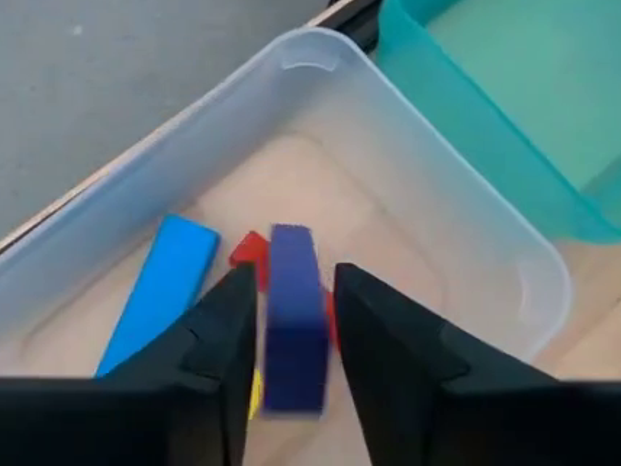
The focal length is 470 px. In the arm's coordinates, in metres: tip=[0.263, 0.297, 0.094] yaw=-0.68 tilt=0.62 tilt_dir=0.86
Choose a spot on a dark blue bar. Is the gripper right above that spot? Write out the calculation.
Dark blue bar: pixel (290, 312)
Going straight down, the gripper lands at: (295, 291)
Gap right in the picture: about -0.004 m
Gap up in the picture: about -0.006 m
Picture right, in the arm's axes = (cos(yaw), sin(yaw)) = (cos(-0.68), sin(-0.68)) = (0.778, -0.629)
Picture up, in the arm's axes = (-sin(yaw), cos(yaw)) = (0.629, 0.778)
Move = gap right * picture right + gap up * picture up = -0.004 * (0.778, -0.629) + (-0.006) * (0.629, 0.778) = (-0.007, -0.002) m
Target = tip + move = (0.263, 0.297) + (-0.007, -0.002) = (0.256, 0.295) m
Length of the move = sqrt((-0.007)^2 + (-0.002)^2) = 0.007 m
Lined up (within 0.02 m)? 0.007 < 0.02, so yes
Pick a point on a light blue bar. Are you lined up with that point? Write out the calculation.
Light blue bar: pixel (158, 292)
Going straight down, the gripper lands at: (295, 291)
Gap right in the picture: about -0.046 m
Gap up in the picture: about 0.008 m
Picture right, in the arm's axes = (cos(yaw), sin(yaw)) = (cos(-0.68), sin(-0.68)) = (0.778, -0.629)
Picture up, in the arm's axes = (-sin(yaw), cos(yaw)) = (0.629, 0.778)
Move = gap right * picture right + gap up * picture up = -0.046 * (0.778, -0.629) + 0.008 * (0.629, 0.778) = (-0.031, 0.035) m
Target = tip + move = (0.263, 0.297) + (-0.031, 0.035) = (0.232, 0.332) m
Length of the move = sqrt((-0.031)^2 + 0.035^2) = 0.047 m
Lined up (within 0.02 m)? 0.047 >= 0.02, so no
